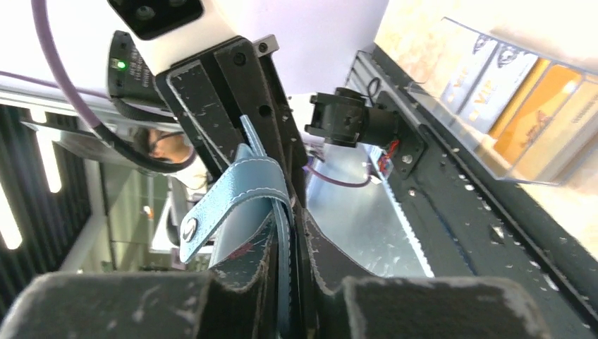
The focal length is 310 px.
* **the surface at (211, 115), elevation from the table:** 11.5 inches
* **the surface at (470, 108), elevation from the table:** 0.8 inches
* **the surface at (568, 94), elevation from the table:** 1.1 inches
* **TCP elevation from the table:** 9.7 inches
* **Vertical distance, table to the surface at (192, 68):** 12.0 inches
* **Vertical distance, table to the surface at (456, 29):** 0.0 inches
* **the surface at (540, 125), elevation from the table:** 1.1 inches
